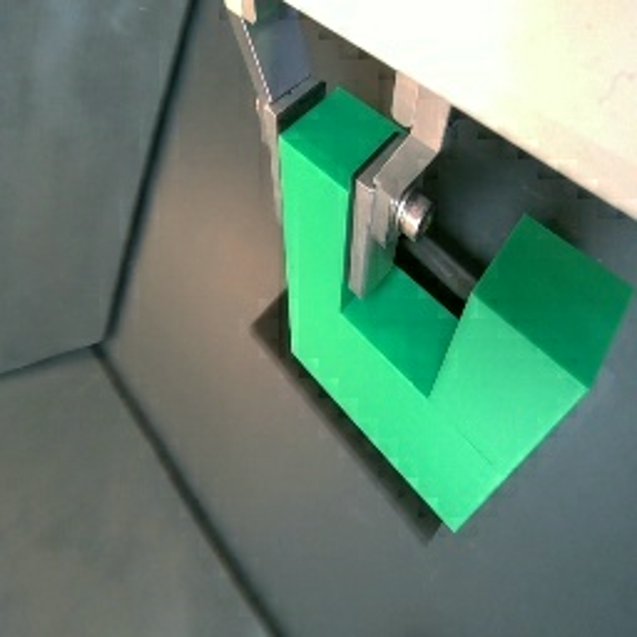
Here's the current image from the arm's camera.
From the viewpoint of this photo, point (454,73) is 7 cm away.
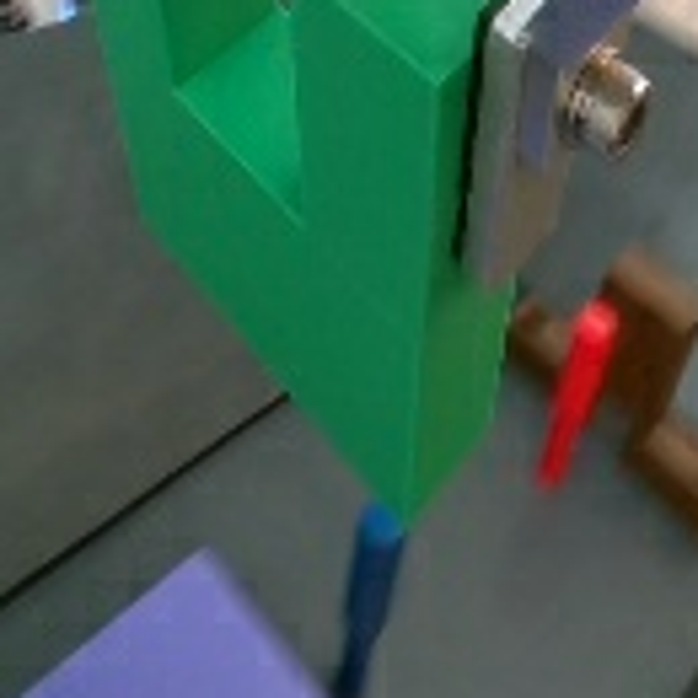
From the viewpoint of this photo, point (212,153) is 17 cm away.
